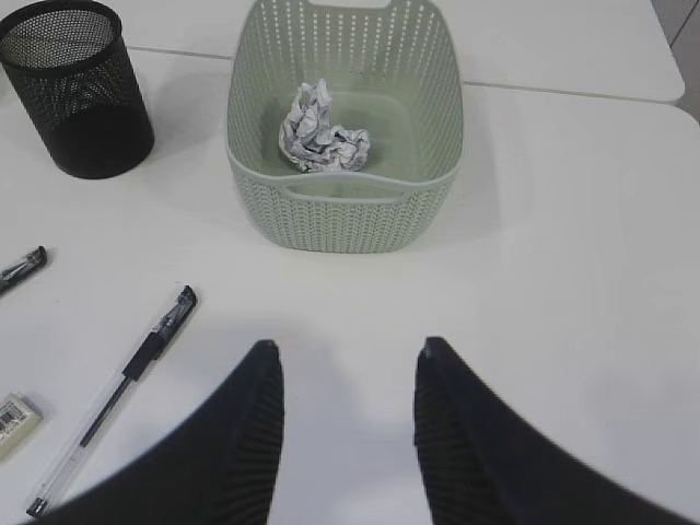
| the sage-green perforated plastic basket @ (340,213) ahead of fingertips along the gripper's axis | 20.8 cm. |
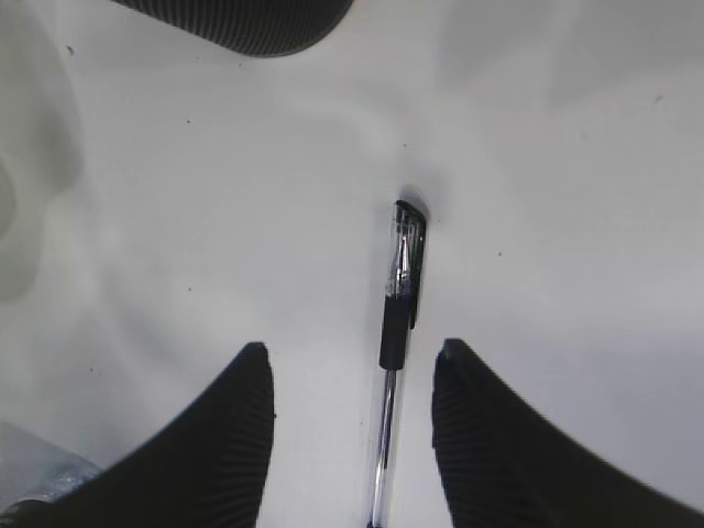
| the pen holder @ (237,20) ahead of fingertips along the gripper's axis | 7.5 cm. |
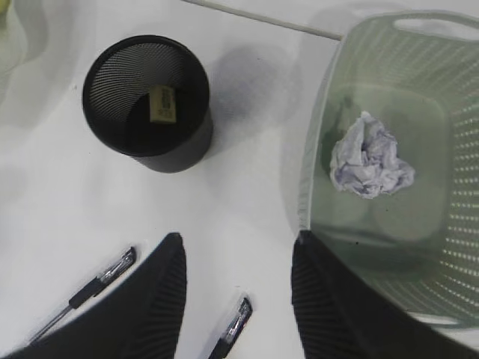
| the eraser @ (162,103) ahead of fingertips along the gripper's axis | 22.0 cm. |
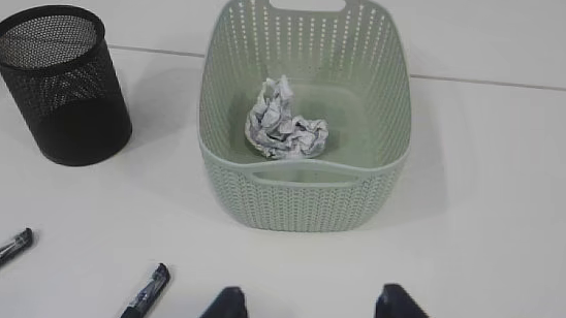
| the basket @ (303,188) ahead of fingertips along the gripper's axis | 20.8 cm. |
